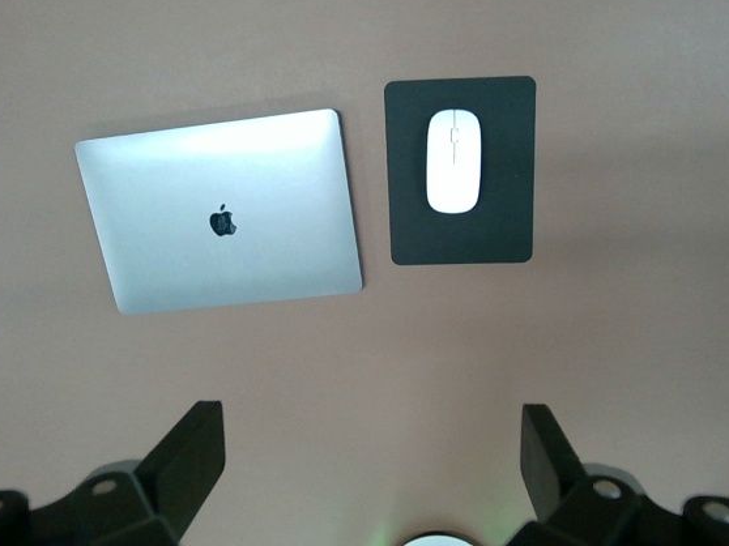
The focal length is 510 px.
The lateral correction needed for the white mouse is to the right.
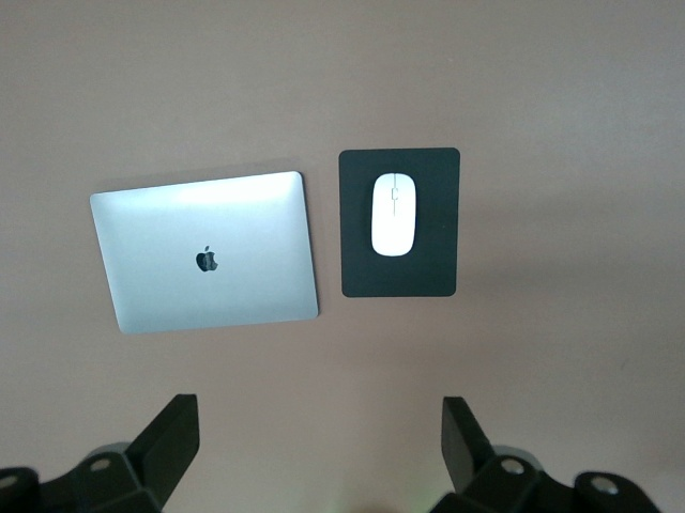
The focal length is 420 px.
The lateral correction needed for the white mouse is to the right.
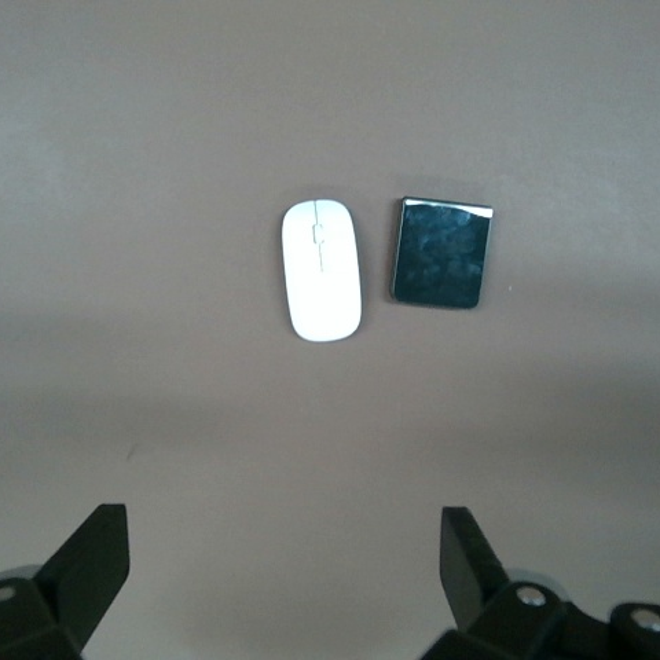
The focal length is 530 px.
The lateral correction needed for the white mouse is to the right.
